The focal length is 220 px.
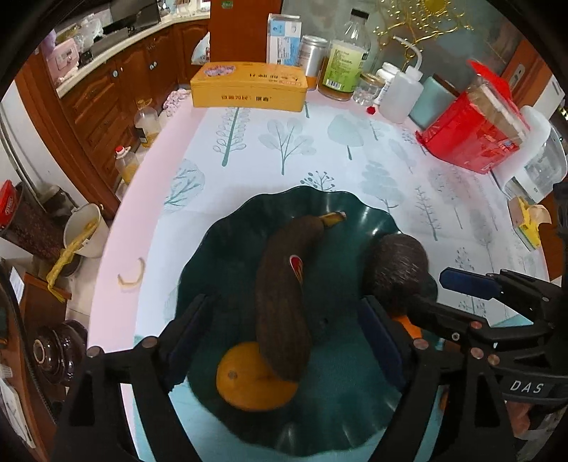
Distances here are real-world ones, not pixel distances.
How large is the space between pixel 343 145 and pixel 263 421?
332mm

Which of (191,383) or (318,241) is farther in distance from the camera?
(318,241)

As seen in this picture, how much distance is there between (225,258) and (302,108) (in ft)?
0.885

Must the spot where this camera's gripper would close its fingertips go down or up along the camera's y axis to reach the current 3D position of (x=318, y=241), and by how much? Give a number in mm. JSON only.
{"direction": "up", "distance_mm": 34}

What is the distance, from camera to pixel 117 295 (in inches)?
6.26

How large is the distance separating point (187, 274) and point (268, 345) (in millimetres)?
86

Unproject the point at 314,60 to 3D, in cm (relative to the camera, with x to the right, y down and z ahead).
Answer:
(5.6, -32.5, 29.1)

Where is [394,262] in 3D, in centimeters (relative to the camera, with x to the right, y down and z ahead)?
(8.5, 1.6, 15.1)

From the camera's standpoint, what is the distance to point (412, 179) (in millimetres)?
282

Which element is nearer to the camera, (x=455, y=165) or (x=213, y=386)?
(x=213, y=386)

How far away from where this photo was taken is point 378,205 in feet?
0.806

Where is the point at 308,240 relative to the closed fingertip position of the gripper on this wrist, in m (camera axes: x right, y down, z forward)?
(0.021, -0.036, 0.044)

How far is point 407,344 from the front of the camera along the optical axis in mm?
70

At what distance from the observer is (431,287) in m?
0.181

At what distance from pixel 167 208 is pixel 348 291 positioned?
0.644 feet

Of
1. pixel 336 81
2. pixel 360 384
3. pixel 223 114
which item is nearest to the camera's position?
pixel 360 384

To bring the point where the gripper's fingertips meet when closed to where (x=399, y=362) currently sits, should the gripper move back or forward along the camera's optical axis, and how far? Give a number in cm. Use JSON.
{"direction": "back", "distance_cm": 6.6}

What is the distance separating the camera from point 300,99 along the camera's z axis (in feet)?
0.929

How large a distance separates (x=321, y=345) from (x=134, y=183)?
265mm

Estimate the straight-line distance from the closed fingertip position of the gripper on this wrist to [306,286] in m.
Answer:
0.058

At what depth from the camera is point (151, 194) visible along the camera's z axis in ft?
0.681

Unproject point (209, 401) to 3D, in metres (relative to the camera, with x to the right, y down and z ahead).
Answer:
(-0.052, 0.113, 0.118)

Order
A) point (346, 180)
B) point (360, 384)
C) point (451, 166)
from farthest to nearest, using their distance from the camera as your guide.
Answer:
point (451, 166)
point (346, 180)
point (360, 384)

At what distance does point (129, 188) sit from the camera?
208 millimetres

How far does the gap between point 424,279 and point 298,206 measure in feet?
0.428

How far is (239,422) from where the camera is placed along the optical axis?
0.379ft

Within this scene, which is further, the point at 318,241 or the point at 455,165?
the point at 455,165
